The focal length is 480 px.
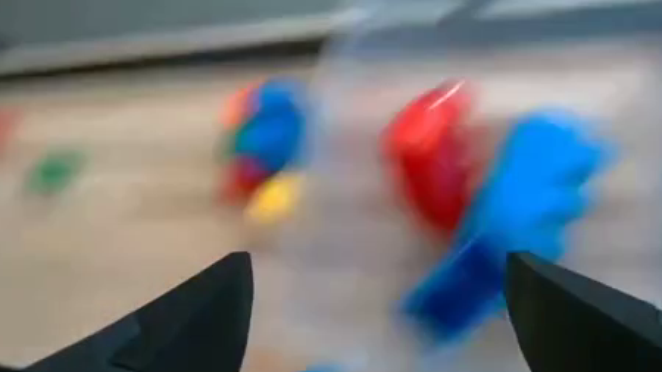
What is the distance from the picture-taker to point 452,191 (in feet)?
1.03

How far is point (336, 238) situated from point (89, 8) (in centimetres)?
44.2

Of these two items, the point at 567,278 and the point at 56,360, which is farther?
the point at 567,278

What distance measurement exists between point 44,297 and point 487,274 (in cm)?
42.9

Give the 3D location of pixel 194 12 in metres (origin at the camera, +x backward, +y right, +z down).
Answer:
(-0.517, -0.147, -0.187)

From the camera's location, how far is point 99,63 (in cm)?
52.8

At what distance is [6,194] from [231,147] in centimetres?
30.1

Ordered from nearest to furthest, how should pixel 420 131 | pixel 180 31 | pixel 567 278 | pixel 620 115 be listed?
pixel 567 278
pixel 420 131
pixel 620 115
pixel 180 31

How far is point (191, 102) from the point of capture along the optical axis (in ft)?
1.55

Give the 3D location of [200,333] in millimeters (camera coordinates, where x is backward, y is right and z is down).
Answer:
(-76, -21, 23)

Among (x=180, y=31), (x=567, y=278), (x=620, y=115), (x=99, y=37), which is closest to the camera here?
(x=567, y=278)

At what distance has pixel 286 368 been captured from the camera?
36.7 centimetres

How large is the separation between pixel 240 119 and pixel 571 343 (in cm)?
36.6

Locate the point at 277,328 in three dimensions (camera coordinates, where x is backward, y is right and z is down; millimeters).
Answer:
(-378, -42, 113)

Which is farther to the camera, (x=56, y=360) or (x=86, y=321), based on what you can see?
(x=86, y=321)

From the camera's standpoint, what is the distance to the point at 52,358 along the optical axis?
6.2 centimetres

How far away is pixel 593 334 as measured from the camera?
74 millimetres

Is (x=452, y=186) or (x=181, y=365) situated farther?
(x=452, y=186)

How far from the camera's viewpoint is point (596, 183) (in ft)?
1.07

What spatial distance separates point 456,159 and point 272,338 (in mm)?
200

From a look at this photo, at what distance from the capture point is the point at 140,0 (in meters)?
0.55

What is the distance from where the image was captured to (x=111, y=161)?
1.611ft

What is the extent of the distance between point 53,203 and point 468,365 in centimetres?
43.8
